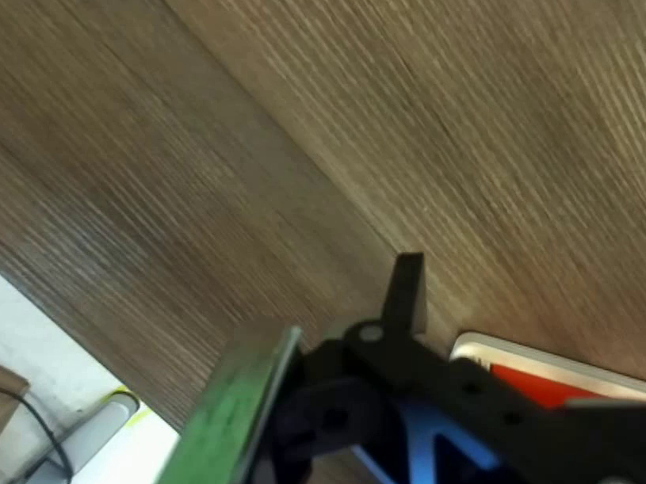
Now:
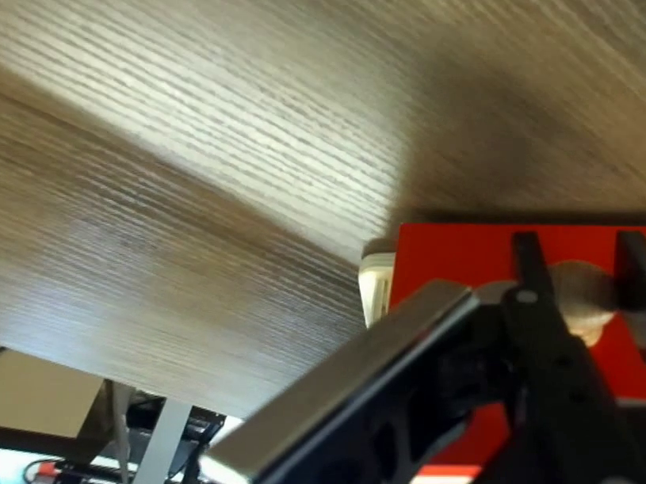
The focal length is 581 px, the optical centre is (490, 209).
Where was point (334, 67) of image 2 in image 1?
[527, 164]
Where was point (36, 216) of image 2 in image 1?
[203, 214]
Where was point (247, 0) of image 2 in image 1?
[493, 98]
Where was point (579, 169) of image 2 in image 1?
out of view
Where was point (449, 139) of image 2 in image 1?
[585, 245]
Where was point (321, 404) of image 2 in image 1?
on the gripper
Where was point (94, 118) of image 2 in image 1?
[318, 148]
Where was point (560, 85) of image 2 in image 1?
out of view
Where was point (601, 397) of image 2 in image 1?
on the gripper
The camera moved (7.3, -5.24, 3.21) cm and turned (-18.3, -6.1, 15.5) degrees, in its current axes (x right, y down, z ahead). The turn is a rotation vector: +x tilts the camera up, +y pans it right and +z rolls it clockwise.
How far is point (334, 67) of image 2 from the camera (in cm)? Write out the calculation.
Match in image 1: (527, 164)
Lens distortion: small
With the camera's turn undone = (527, 164) rotated by (18.3, 6.1, -15.5) degrees = (554, -52)
Disparity in x = 554 − 334 = 220 px
Pixels from centre = 554 − 490 = 64 px
Depth = (focal length × move right − pixels from centre × move ahead) / disparity = (581 × 7.3 − 64 × 3.21) / 220 = (4241.3 − 205.44) / 220 = 4035.86 / 220 = 18.3 cm
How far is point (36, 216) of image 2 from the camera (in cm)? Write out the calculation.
Match in image 1: (203, 214)
Lens distortion: small
With the camera's turn undone = (203, 214) rotated by (18.3, 6.1, -15.5) degrees = (256, 98)
Disparity in x = 256 − 36 = 220 px
Pixels from centre = 256 − 490 = -234 px
Depth = (focal length × move right − pixels from centre × move ahead) / disparity = (581 × 7.3 − (-234) × 3.21) / 220 = (4241.3 − (-751.14)) / 220 = 4992.44 / 220 = 22.7 cm
